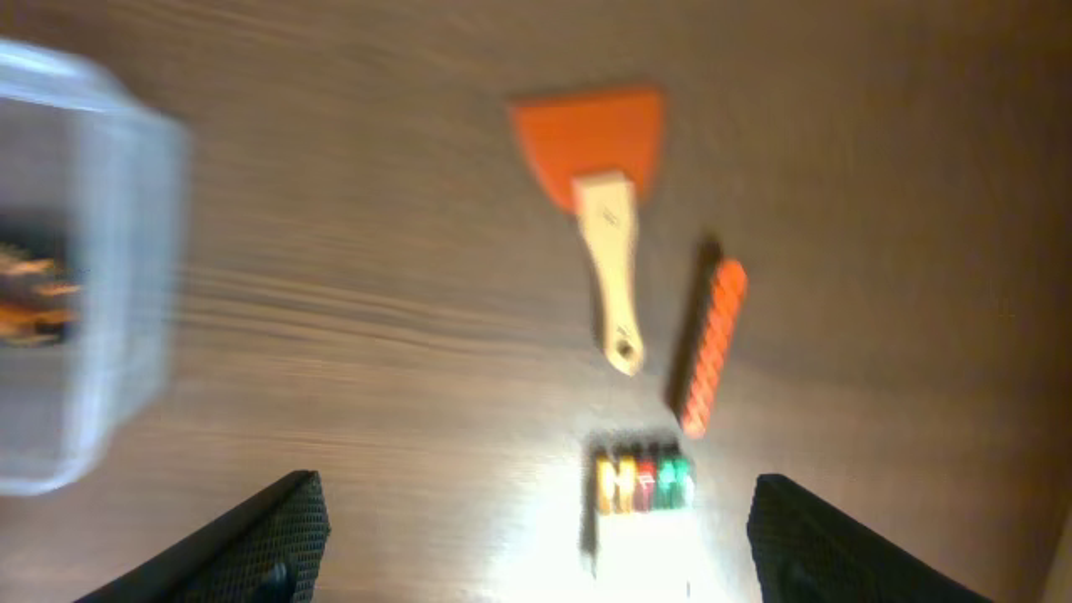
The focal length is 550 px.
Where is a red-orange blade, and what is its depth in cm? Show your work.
Pixel: (590, 133)
Opposite edges: (528, 158), (658, 142)
Size in the image = √((658 − 528)² + (158 − 142)²) = 131 px
Actual size ≈ 8.8 cm
Depth = focal length × actual size / size in the image = 550 × 8.8 / 131 = 36.9 cm
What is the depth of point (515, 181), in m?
0.349
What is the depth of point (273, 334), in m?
0.338
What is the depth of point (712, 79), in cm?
36.2
